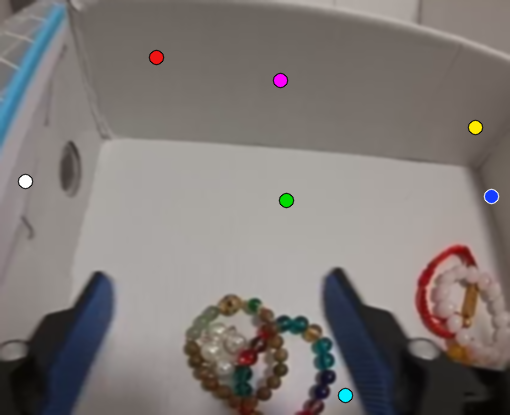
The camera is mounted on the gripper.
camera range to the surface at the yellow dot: 25 centimetres
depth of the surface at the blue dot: 28 centimetres
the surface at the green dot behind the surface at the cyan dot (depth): 6 centimetres
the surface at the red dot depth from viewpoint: 20 centimetres
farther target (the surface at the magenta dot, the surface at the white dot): The surface at the magenta dot
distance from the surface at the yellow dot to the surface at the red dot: 24 centimetres
